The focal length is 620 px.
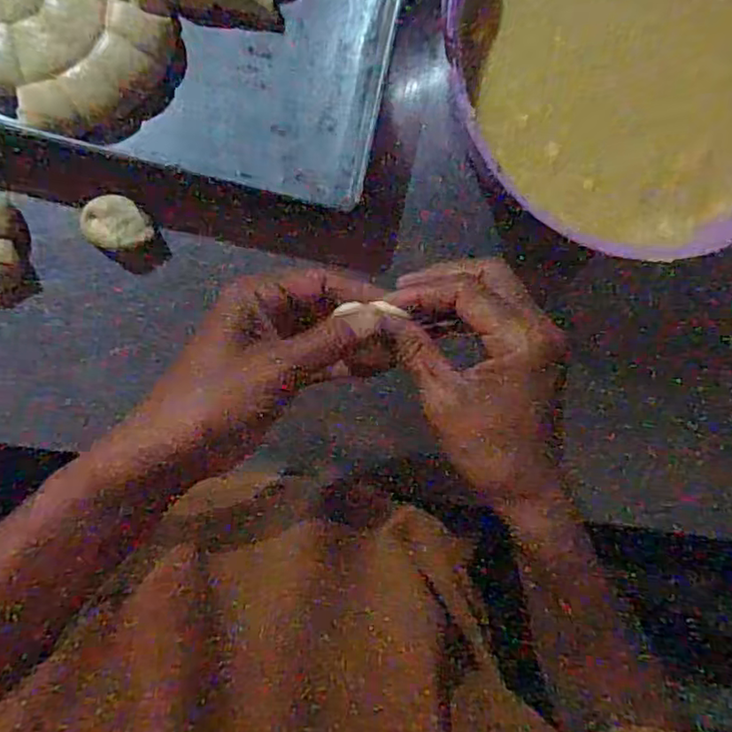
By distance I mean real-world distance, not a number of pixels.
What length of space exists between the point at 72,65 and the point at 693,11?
46.2 centimetres

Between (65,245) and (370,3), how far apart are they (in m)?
0.30

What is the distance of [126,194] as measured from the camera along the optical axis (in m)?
0.46

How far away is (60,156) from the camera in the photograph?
434mm

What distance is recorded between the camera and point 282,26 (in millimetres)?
472

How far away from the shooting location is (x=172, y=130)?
0.46 meters

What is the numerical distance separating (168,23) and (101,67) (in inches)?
2.42

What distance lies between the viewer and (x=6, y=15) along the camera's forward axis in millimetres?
420

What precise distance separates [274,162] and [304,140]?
0.03m

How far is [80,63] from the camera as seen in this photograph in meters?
0.43

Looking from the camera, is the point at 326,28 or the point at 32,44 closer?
the point at 32,44

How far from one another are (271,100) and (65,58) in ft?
0.48

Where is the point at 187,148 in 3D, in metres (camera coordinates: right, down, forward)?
(-0.137, -0.169, 0.465)

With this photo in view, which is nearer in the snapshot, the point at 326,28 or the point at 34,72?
the point at 34,72

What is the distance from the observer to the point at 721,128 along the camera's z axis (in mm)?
457

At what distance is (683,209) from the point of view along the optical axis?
17.91 inches

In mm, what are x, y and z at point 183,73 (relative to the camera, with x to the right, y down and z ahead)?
(-141, -227, 462)

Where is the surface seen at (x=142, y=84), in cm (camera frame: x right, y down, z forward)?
(-16.8, -21.2, 45.0)

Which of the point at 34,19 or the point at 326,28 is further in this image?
the point at 326,28

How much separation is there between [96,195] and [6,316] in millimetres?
112

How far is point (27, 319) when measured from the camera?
46.4cm
